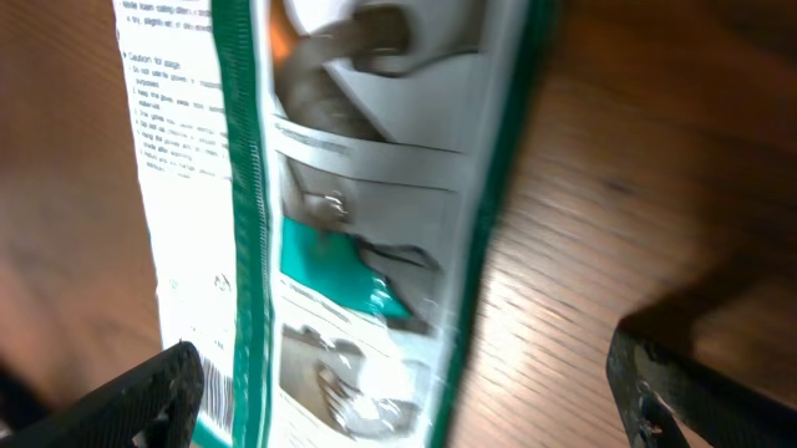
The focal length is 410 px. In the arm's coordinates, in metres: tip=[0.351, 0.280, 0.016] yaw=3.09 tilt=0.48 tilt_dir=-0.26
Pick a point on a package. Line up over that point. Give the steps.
Package: pixel (336, 293)
Spot straight below the gripper: (422, 333)
Offset right in the image ≈ -0.025 m
Offset up in the image ≈ 0.008 m
Image right, in the arm's axes = (cos(yaw), sin(yaw)) = (cos(3.09), sin(3.09)) = (-0.999, 0.052)
Image up, in the arm's axes = (-sin(yaw), cos(yaw)) = (-0.052, -0.999)
Move = offset right × image right + offset up × image up = -0.025 × (-0.999, 0.052) + 0.008 × (-0.052, -0.999) = (0.025, -0.009) m
New position = tip + move = (0.351, 0.280) + (0.025, -0.009) = (0.376, 0.271) m
Distance to move = √(0.025² + (-0.009)²) = 0.027 m
Lined up already (within 0.02 m)? 0.027 ≥ 0.02, so no
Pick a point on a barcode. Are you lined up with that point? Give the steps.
Barcode: pixel (217, 398)
Spot straight below the gripper: (422, 333)
Offset right in the image ≈ -0.093 m
Offset up in the image ≈ -0.062 m
Image right, in the arm's axes = (cos(yaw), sin(yaw)) = (cos(3.09), sin(3.09)) = (-0.999, 0.052)
Image up, in the arm's axes = (-sin(yaw), cos(yaw)) = (-0.052, -0.999)
Move = offset right × image right + offset up × image up = -0.093 × (-0.999, 0.052) + (-0.062) × (-0.052, -0.999) = (0.096, 0.057) m
New position = tip + move = (0.351, 0.280) + (0.096, 0.057) = (0.447, 0.337) m
Distance to move = √(0.096² + 0.057²) = 0.112 m
Lined up (within 0.02 m)? 0.112 ≥ 0.02, so no
